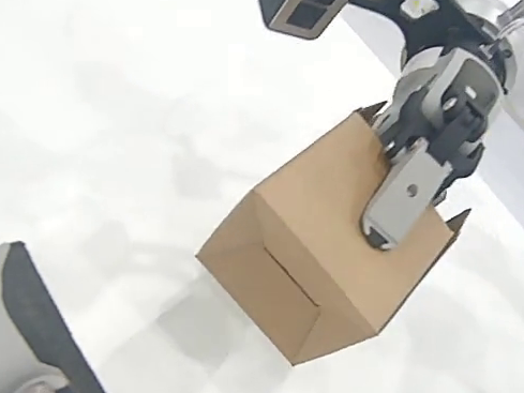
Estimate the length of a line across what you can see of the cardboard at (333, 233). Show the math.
Real size ≈ 8.3 cm
Edge pixels: (279, 170), (398, 308)
Size in pixels = √((398 − 279)² + (308 − 170)²) = 182 px
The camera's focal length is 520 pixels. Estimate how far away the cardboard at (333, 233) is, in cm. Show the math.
Distance = focal length × real size ÷ size in pixels = 520 × 8.3 ÷ 182 = 23.7 cm
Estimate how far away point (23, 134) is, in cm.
31.0
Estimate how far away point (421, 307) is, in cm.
49.2
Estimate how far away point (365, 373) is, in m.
0.402
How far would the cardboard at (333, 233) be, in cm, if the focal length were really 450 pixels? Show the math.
Distance = focal length × real size ÷ size in pixels = 450 × 8.3 ÷ 182 = 20.5 cm
